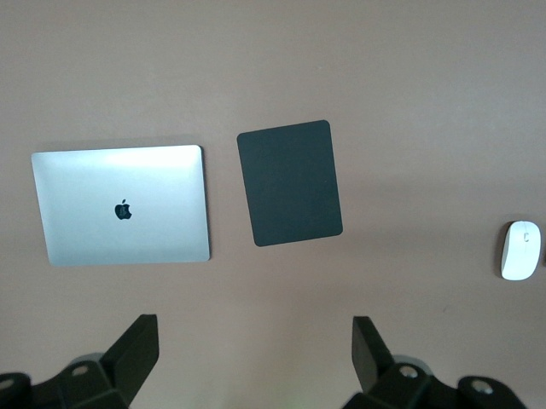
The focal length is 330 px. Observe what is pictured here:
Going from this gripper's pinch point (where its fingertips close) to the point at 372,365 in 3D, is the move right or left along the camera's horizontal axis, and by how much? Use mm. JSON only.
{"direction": "right", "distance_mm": 45}

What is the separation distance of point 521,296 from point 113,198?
31.12 inches

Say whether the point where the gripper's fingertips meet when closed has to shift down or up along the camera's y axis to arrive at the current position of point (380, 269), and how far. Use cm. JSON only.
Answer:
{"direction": "down", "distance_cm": 5.4}

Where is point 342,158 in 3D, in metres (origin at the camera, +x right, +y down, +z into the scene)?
(0.118, -0.087, 0.587)

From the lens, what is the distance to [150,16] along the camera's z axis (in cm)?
54.9

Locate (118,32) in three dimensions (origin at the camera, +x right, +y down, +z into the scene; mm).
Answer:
(-266, -297, 554)

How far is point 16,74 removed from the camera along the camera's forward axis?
0.566 m

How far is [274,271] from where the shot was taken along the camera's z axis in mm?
623

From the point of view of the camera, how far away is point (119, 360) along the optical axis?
114 millimetres

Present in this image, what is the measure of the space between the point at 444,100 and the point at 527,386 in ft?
1.947

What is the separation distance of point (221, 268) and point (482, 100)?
1.817 feet

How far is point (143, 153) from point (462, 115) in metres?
0.563

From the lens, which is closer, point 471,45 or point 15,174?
point 471,45

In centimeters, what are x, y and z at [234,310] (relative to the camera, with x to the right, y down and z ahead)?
(-8.0, 19.8, 63.7)

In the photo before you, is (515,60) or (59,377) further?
(515,60)

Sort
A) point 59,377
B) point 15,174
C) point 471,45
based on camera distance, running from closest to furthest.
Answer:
point 59,377 → point 471,45 → point 15,174

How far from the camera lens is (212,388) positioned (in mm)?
666

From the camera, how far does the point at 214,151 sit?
58.6 centimetres

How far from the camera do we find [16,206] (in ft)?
1.985

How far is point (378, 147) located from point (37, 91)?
605mm

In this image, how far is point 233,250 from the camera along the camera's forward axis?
0.617 metres

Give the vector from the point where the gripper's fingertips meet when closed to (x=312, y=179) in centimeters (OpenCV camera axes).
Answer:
(7.6, -11.4, 42.8)

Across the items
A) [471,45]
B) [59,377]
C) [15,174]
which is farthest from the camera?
[15,174]

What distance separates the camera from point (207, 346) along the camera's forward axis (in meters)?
0.651

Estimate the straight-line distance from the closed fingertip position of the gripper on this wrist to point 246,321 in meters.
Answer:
0.505

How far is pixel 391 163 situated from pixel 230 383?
533 mm

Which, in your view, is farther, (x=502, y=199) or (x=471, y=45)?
(x=502, y=199)
